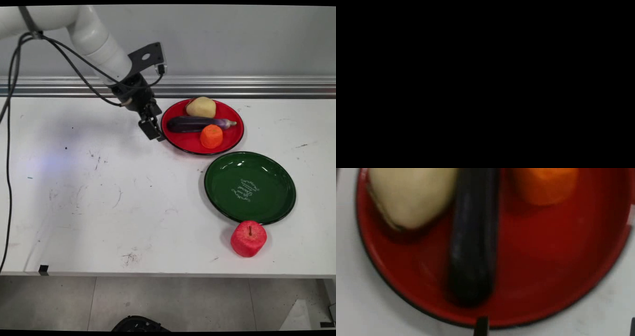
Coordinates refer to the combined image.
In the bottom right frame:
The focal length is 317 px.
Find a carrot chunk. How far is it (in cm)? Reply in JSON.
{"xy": [546, 169], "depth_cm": 25.7}
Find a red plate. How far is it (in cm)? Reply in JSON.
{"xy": [562, 263], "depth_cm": 28.6}
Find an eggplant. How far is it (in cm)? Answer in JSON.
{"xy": [473, 232], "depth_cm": 26.0}
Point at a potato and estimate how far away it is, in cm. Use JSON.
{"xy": [411, 184], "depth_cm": 26.0}
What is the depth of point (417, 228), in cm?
29.4
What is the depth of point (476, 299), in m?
0.27
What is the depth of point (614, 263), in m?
0.25
